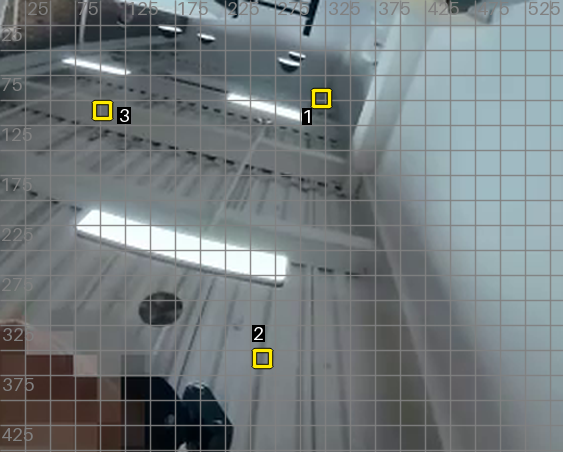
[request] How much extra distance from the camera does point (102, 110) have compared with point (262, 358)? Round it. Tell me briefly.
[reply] Roughly 1.6 m.
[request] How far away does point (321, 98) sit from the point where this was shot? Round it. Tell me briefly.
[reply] Approximately 4.6 m.
